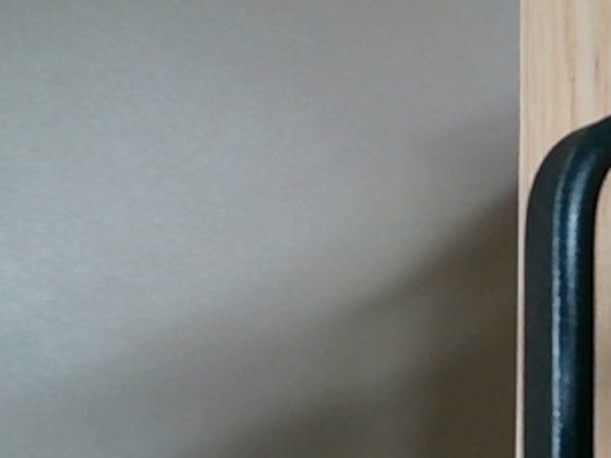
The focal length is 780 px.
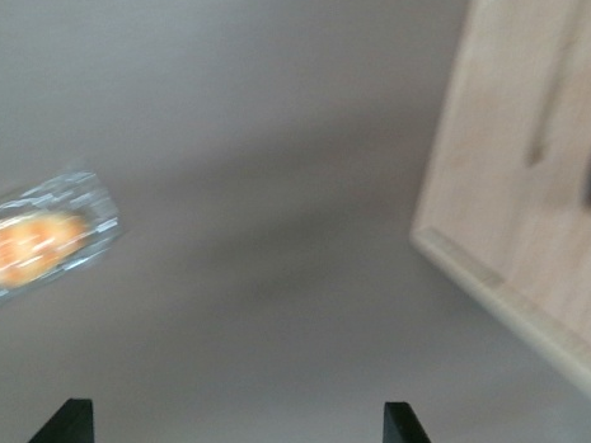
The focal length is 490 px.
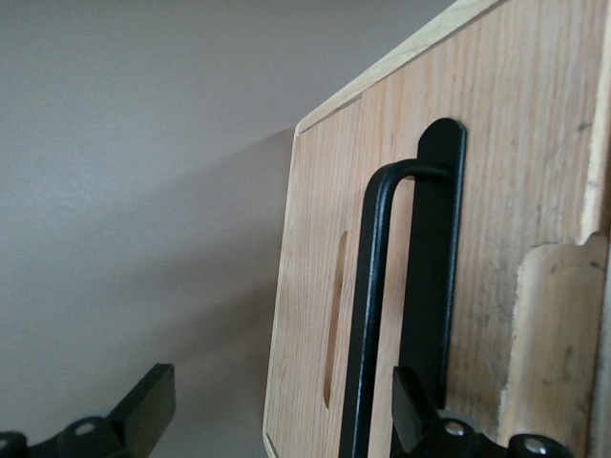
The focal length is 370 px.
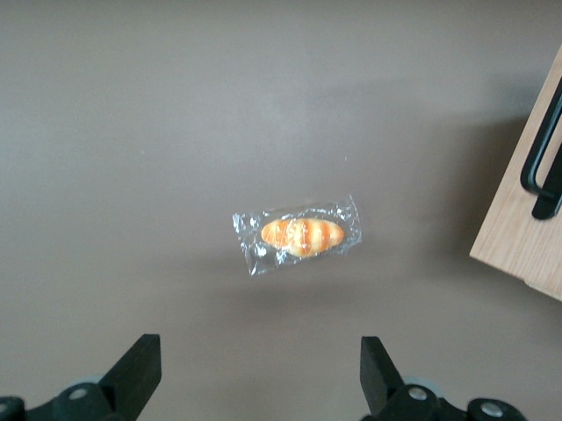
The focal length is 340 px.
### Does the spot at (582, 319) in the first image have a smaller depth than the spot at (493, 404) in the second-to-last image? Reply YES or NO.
YES.

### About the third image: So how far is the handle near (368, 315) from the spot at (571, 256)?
70 millimetres.

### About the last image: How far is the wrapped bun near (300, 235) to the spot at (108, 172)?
331 millimetres.

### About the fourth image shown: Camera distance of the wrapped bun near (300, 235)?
553 millimetres.

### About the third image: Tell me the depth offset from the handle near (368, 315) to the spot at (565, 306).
-32 millimetres.

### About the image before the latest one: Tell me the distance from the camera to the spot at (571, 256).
112 millimetres.

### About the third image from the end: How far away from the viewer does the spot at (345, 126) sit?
475 millimetres.

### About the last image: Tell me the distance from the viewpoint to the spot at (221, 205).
563 millimetres.

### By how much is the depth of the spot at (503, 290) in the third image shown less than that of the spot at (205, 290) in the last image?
449 millimetres.

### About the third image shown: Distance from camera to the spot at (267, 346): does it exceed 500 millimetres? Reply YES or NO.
NO.

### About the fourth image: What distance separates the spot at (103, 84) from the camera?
538 millimetres.

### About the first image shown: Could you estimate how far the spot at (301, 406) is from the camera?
360 millimetres.

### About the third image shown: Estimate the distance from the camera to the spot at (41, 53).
311 millimetres.

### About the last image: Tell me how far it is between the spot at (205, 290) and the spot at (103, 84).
372 millimetres.

